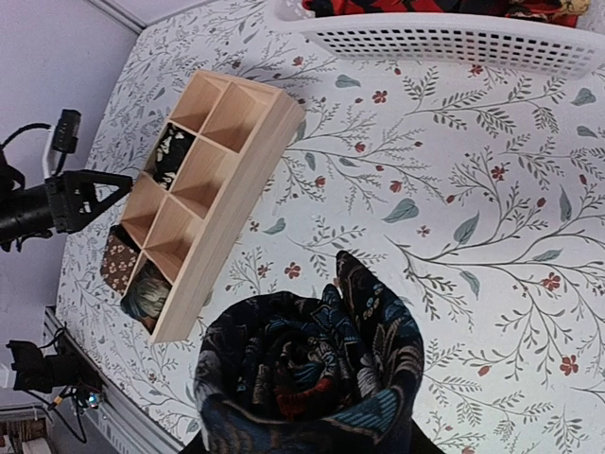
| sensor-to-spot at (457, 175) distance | 27 centimetres |
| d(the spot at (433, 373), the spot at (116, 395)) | 48 centimetres |
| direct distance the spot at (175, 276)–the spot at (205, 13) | 48 centimetres |
